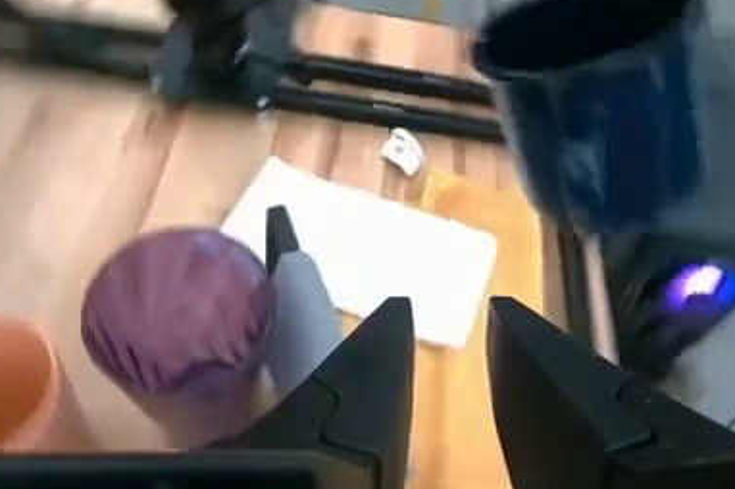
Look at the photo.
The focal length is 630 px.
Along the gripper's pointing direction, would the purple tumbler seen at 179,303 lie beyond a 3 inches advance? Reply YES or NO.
YES.
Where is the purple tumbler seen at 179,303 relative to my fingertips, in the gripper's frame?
Left: 5 inches; down: 4 inches; forward: 7 inches.
